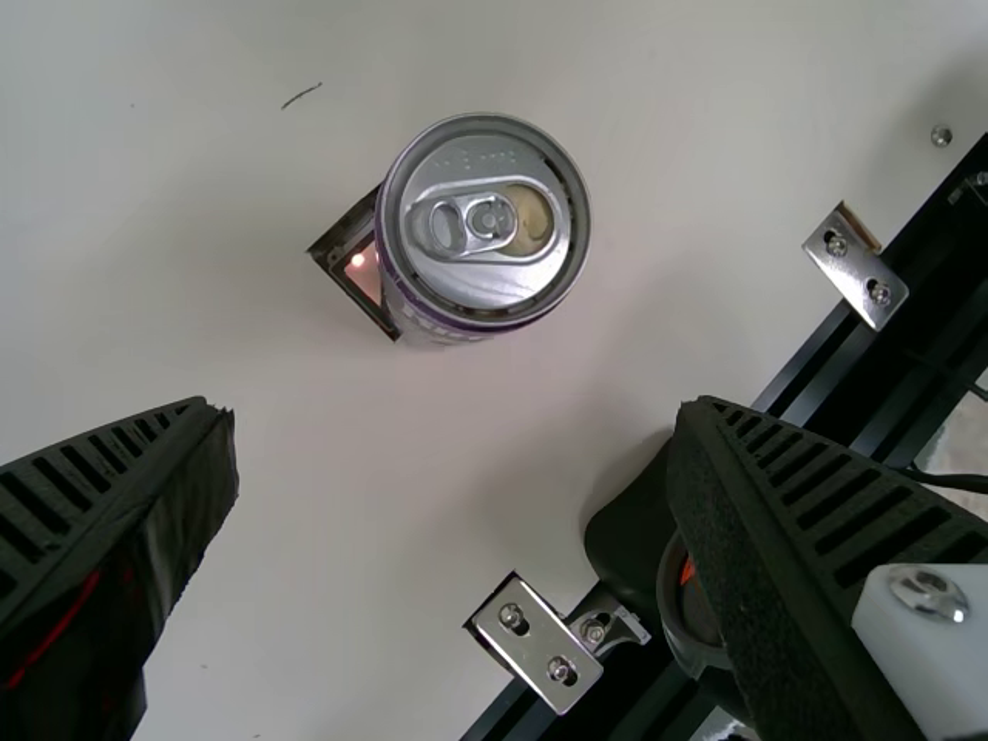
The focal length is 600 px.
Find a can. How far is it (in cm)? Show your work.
Position in the image: (482, 215)
Endpoints: (469, 114), (496, 334)
Apparent span = √((496 - 469)² + (334 - 114)²) = 222 px
True span ≈ 5.7 cm
Distance from the camera = focal length · true span / apparent span = 600 · 5.7 / 222 = 15.4 cm
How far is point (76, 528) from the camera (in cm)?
7.8
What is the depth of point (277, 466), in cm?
28.7
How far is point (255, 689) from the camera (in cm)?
28.4
